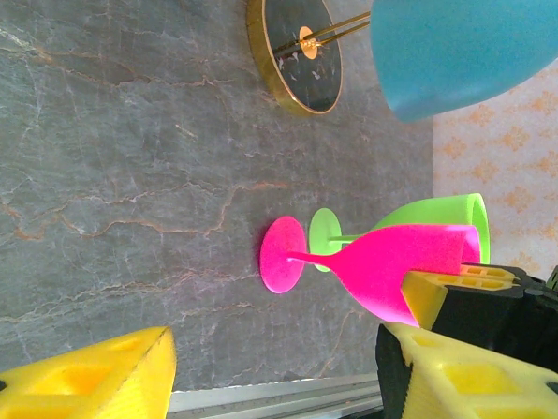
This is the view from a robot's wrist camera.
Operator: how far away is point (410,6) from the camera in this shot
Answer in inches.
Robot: approx. 8 in
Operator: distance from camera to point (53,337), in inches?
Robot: approx. 8 in
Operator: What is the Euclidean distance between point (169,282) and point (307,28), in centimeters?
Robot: approx. 31 cm
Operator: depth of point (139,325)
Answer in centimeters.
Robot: approx. 24 cm
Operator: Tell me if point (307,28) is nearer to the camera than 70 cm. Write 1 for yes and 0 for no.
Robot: 1
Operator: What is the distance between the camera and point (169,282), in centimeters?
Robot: approx. 26 cm
